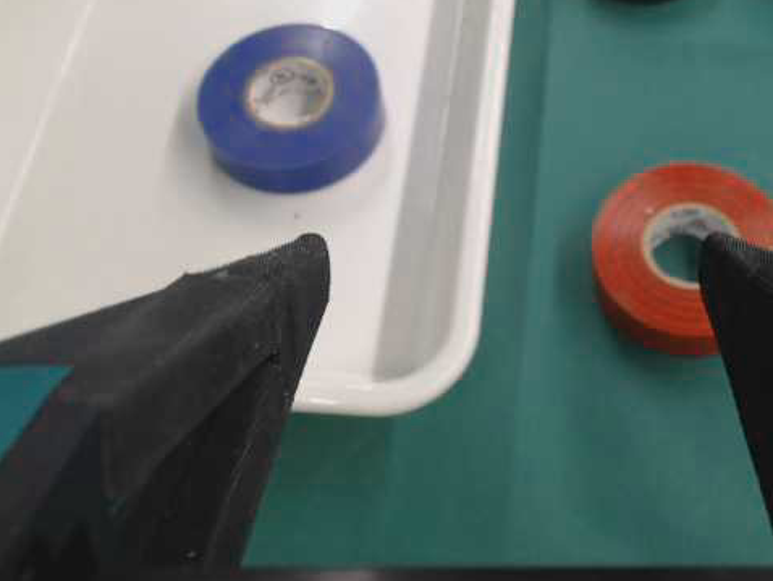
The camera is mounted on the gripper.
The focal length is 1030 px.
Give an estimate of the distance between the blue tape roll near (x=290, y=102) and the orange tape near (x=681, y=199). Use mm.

Roughly 171mm in a straight line.

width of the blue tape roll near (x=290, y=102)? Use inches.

My estimate is 2.9in.

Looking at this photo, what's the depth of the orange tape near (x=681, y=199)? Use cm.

Looks like 39.6cm.

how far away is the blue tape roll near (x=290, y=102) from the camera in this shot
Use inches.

Depth: 17.3in.

